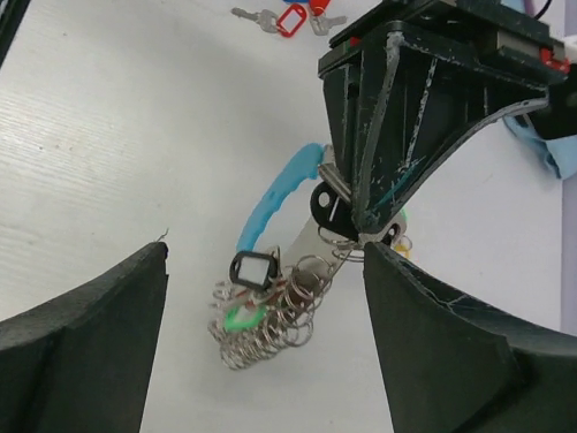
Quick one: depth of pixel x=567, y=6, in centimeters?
76.4 cm.
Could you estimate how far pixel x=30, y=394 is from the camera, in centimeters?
6.2 cm.
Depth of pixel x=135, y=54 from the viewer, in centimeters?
39.6 cm.
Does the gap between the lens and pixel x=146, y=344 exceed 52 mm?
Yes.
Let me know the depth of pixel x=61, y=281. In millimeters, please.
343 mm.
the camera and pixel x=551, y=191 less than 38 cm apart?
No.
